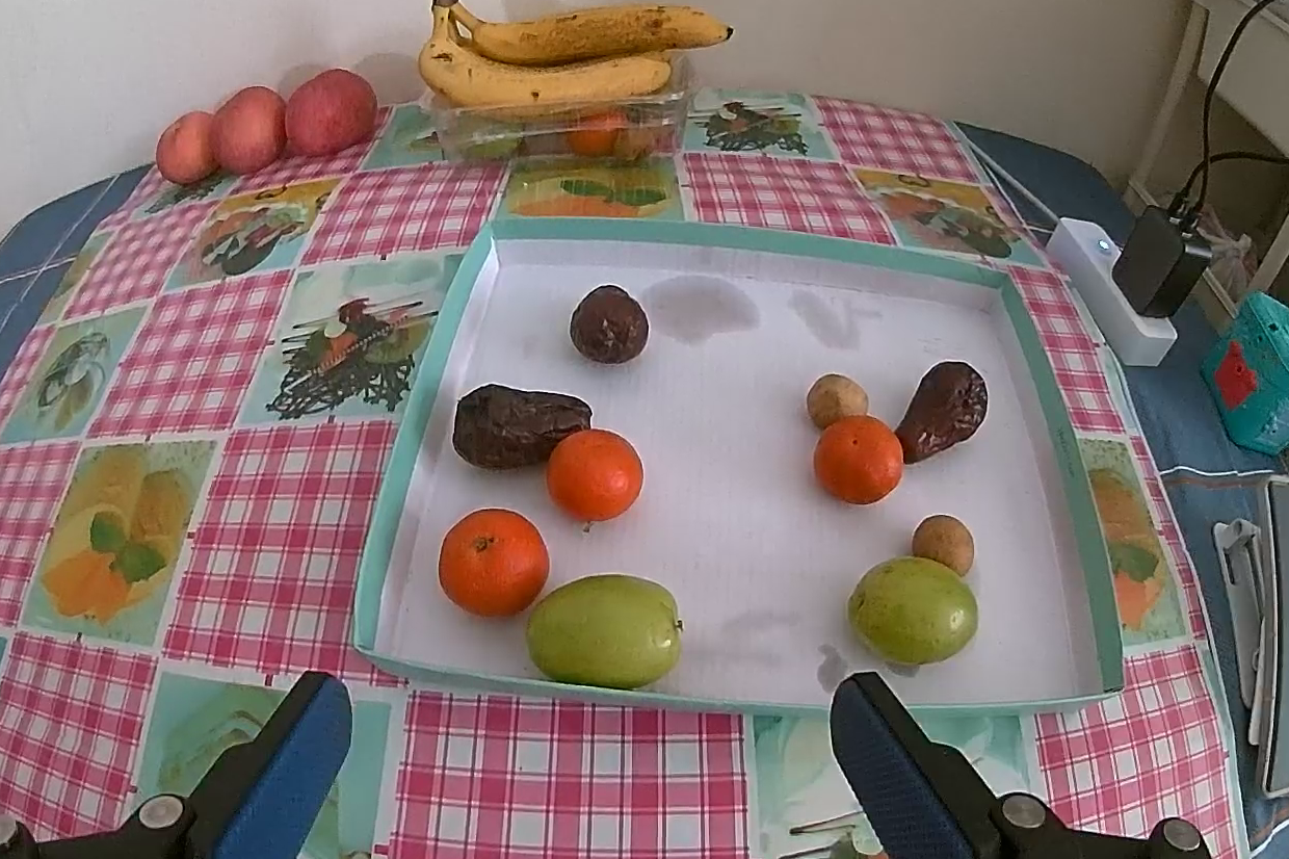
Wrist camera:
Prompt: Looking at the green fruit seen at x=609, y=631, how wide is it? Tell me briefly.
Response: Looks like 4.9 centimetres.

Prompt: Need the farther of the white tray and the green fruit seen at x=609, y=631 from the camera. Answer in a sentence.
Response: My answer is the white tray.

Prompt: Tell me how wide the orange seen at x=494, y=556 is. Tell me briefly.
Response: Roughly 3.8 centimetres.

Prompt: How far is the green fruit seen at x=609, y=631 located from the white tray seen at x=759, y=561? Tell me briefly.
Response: Somewhere around 7.5 centimetres.

